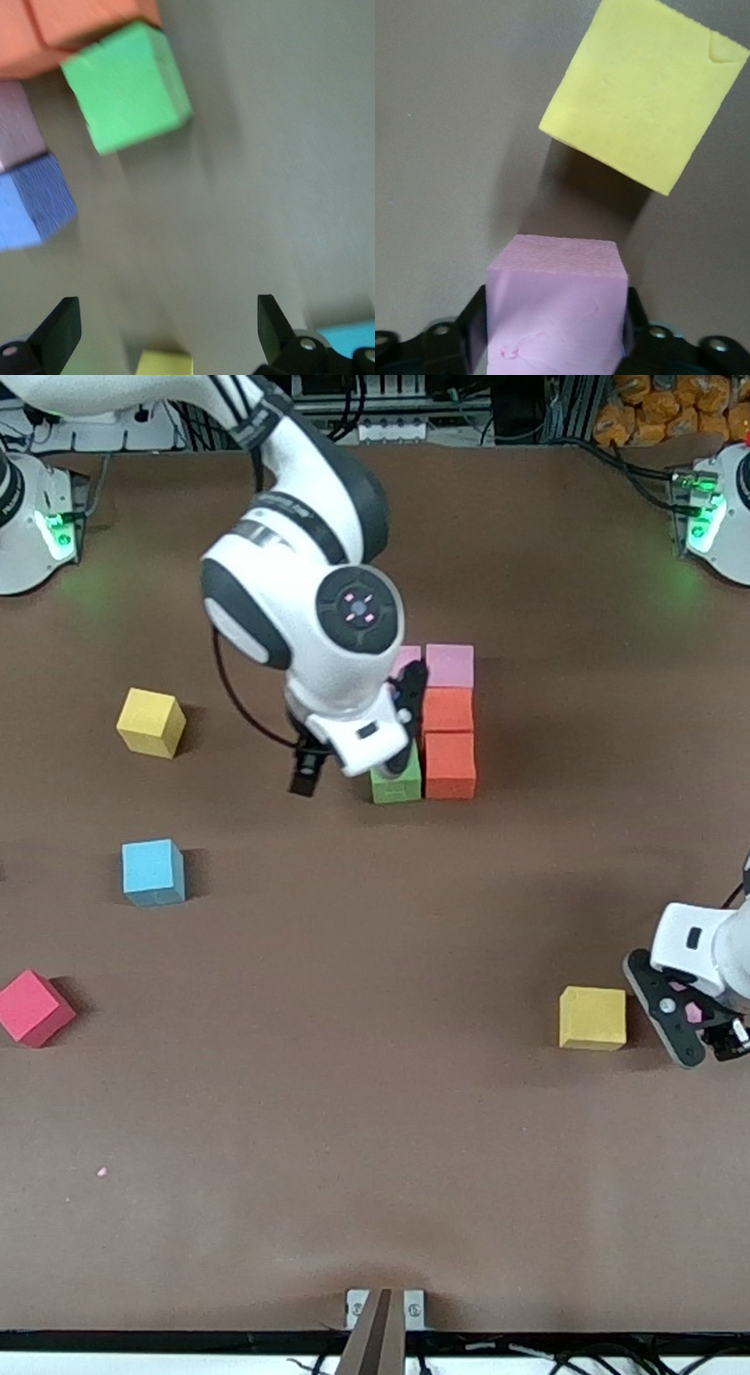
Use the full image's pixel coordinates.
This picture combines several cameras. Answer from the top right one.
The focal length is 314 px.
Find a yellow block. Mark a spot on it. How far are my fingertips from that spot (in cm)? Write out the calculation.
Where the fingertips would meet: at (558, 310), depth ≈ 16.4 cm
Yellow block: at (644, 96), depth ≈ 12.0 cm
Ahead = object depth - fingertip depth = 12.0 - 16.4 = -4.4 cm
Right of the fingertips ≈ 3.6 cm
Down from the fingertips ≈ -9.9 cm
Total distance = √(ahead² + right² + down²) = √((-4.4)² + 3.6² + (-9.9)²) = 11.4 cm
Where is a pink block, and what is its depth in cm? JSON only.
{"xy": [554, 309], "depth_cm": 13.2}
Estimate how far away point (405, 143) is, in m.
0.186
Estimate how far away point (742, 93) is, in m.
0.176
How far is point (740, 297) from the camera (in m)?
0.192
